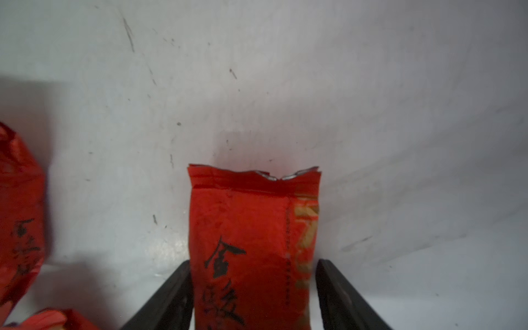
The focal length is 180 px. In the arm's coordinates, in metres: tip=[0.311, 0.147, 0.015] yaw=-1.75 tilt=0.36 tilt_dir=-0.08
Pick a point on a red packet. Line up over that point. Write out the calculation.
Red packet: at (263, 246)
Where the gripper would land: (258, 270)
Offset right in the image ≈ 0.003 m
Offset up in the image ≈ 0.023 m
Image right, in the arm's axes = (cos(yaw), sin(yaw)) = (cos(-1.75), sin(-1.75)) = (-0.178, -0.984)
Image up, in the arm's axes = (-sin(yaw), cos(yaw)) = (0.984, -0.178)
Move = offset right * image right + offset up * image up = 0.003 * (-0.178, -0.984) + 0.023 * (0.984, -0.178) = (0.022, -0.007) m
Goal = tip + move = (0.311, 0.147) + (0.022, -0.007) = (0.333, 0.140) m
Distance to move = sqrt(0.022^2 + (-0.007)^2) = 0.023 m
Lined up before the move (within 0.02 m)? 0.023 >= 0.02, so no
